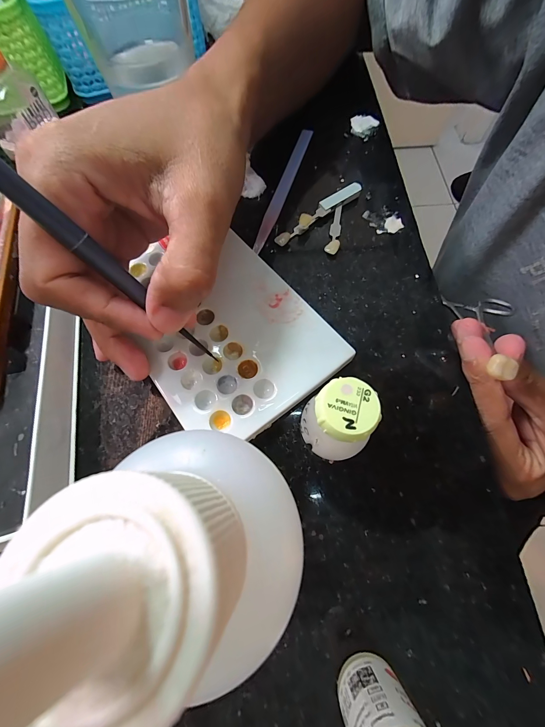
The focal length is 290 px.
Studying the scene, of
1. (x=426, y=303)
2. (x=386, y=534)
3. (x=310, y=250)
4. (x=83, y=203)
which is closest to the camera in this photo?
(x=83, y=203)

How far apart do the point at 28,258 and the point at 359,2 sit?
0.29m

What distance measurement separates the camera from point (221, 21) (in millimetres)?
283

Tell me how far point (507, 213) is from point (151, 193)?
248mm

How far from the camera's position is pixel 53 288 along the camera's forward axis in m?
0.10

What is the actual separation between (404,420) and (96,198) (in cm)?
16.6

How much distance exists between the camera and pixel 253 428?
0.463ft

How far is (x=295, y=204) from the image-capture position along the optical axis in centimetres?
21.4

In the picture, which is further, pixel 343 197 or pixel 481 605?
pixel 343 197

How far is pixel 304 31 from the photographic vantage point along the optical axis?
0.606 ft

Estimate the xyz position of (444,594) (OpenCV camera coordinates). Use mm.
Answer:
(72, 97, 122)

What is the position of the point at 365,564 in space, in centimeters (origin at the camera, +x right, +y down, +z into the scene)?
(4.0, 8.7, 12.7)

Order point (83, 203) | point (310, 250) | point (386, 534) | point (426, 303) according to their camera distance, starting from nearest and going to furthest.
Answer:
1. point (83, 203)
2. point (386, 534)
3. point (426, 303)
4. point (310, 250)

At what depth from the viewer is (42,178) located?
0.313ft

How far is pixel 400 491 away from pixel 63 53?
40.6cm

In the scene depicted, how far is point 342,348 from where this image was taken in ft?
0.51

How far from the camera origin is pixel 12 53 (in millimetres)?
232

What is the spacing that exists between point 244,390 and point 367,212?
0.16 meters

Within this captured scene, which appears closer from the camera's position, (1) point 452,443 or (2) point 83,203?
(2) point 83,203

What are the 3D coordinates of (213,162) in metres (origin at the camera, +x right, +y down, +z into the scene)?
(-0.023, -0.077, 0.112)

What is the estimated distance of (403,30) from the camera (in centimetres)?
20.4

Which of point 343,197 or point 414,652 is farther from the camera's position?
point 343,197

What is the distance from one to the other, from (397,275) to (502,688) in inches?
7.65
